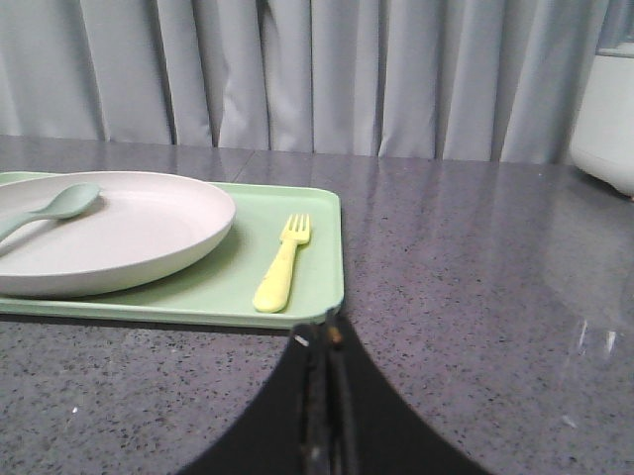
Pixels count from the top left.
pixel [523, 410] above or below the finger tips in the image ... below
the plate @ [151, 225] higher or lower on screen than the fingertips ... higher
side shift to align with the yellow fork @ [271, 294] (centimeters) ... left: 3
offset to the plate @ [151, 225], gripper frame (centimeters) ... left: 16, down: 9 and forward: 33
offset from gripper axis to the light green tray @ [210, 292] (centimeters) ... left: 8 and down: 9
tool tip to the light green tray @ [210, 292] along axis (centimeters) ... 20
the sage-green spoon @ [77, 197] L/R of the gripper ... left
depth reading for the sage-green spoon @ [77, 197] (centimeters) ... 47
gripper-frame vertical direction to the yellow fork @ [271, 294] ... down
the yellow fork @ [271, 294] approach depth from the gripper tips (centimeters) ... 19
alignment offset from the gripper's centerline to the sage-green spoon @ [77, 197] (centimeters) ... left: 23 and down: 7
